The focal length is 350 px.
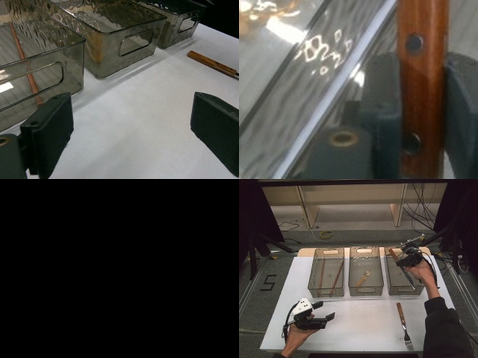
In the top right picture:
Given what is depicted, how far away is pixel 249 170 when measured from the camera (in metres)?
0.197

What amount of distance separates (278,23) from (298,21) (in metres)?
0.015

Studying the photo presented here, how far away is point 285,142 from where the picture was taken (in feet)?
0.731

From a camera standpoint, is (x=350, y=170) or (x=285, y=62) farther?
(x=285, y=62)

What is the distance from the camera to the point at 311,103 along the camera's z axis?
228mm

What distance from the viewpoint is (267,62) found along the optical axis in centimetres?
25.8

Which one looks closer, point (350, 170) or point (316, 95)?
point (350, 170)

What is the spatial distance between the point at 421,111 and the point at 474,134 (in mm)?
18

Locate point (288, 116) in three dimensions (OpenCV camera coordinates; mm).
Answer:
(-39, 15, 207)

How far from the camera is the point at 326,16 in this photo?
0.606 feet

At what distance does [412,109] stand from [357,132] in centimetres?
2.1

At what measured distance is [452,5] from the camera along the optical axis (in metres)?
0.251

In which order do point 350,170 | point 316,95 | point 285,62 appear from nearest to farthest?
1. point 350,170
2. point 285,62
3. point 316,95

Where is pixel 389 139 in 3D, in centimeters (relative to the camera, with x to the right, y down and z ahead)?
(0.6, 1.0, 7.1)

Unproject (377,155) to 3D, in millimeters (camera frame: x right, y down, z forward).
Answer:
(4, 13, 72)

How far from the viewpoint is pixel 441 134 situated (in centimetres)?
8.7

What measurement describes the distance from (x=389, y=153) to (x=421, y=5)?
0.114 ft

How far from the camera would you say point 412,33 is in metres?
0.084

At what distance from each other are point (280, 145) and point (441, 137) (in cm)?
14.8

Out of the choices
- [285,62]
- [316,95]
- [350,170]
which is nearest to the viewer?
[350,170]

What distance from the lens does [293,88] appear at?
0.637 feet
